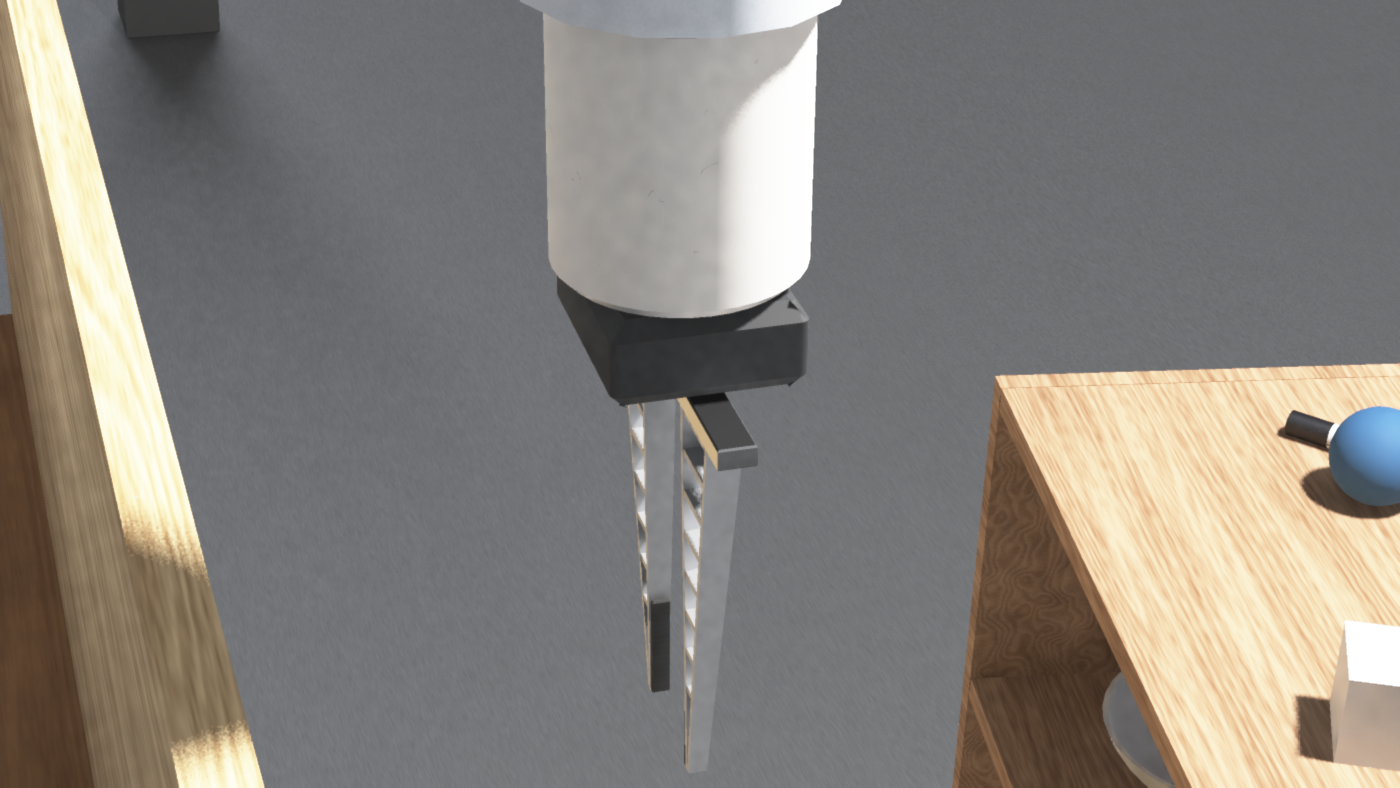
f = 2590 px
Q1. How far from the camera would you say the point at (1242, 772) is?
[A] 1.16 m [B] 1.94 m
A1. [A] 1.16 m

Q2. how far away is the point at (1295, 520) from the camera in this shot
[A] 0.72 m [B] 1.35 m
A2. [B] 1.35 m

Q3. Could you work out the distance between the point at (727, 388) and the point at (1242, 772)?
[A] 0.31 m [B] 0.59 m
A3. [B] 0.59 m

